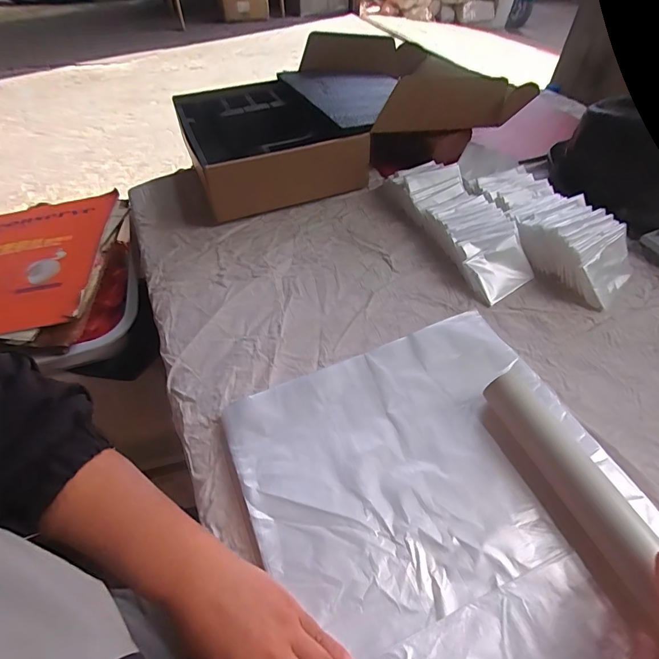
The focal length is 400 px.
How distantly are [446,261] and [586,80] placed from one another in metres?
1.747

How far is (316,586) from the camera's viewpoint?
305mm

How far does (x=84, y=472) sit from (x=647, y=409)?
511mm

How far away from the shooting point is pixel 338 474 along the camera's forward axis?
360 millimetres

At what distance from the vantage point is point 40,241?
64.5cm

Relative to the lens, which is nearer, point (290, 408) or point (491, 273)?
point (290, 408)

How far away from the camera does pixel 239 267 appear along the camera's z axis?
1.835 feet

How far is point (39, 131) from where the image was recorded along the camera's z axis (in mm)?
1966

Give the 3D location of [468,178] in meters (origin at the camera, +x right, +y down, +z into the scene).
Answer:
(0.218, -0.236, 0.628)

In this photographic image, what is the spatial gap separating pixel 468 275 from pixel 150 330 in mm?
532

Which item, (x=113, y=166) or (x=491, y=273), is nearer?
(x=491, y=273)

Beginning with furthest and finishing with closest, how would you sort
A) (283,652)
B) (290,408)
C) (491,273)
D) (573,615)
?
(491,273) > (290,408) > (573,615) > (283,652)

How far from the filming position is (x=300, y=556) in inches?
12.44

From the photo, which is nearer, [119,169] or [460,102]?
[460,102]

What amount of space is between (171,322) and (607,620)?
1.644ft

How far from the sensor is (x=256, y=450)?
1.232 feet

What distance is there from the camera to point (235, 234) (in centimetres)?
60.4

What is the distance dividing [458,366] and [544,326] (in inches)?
5.25

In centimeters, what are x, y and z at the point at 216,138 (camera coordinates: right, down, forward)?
(-22.9, -38.7, 81.5)

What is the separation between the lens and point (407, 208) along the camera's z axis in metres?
0.600

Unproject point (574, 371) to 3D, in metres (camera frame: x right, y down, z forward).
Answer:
(0.268, 0.046, 0.439)

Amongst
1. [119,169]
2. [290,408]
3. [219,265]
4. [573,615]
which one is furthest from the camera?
[119,169]

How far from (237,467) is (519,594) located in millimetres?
244
